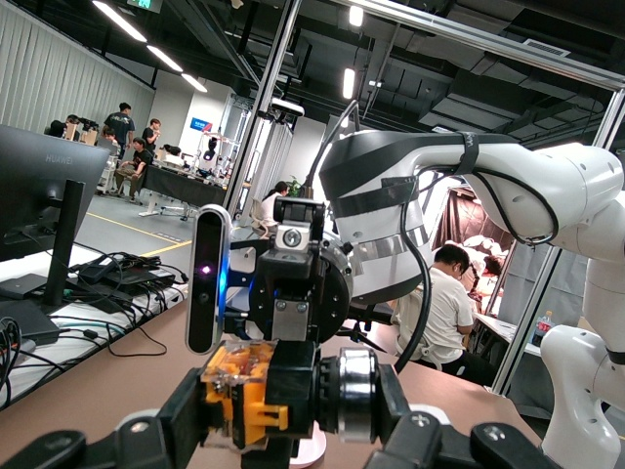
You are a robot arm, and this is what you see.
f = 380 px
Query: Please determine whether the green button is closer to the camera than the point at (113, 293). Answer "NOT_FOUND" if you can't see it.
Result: NOT_FOUND
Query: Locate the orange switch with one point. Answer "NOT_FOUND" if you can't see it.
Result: (256, 393)
